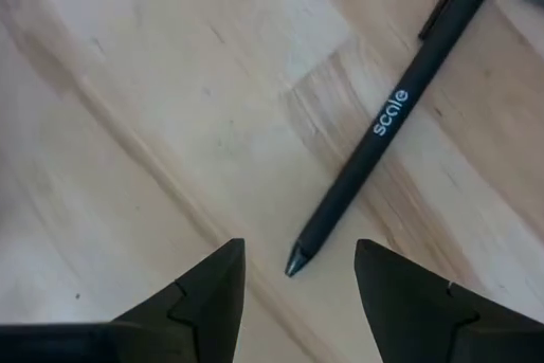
Operator: How far does the hand have to reach forward to get level with the slim black pen located at (452, 15) in inches? Tell me briefly.
Robot: Approximately 1.9 in.
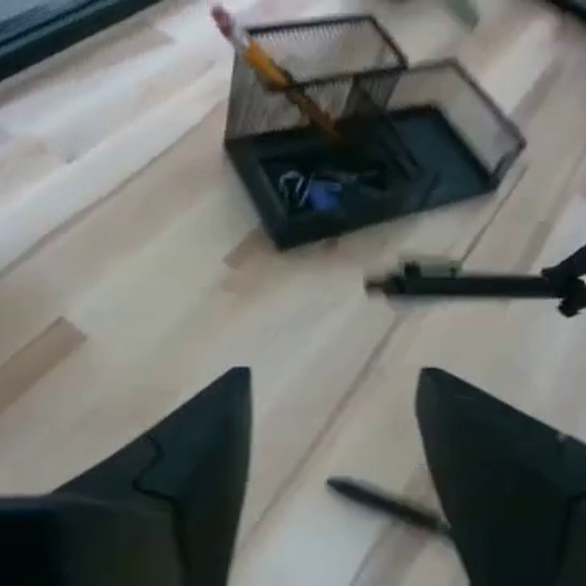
Operator: How far does the hand have to reach forward to get level with the organizer located at (305, 192) in inches? Tell me briefly.
Robot: Approximately 11.1 in.
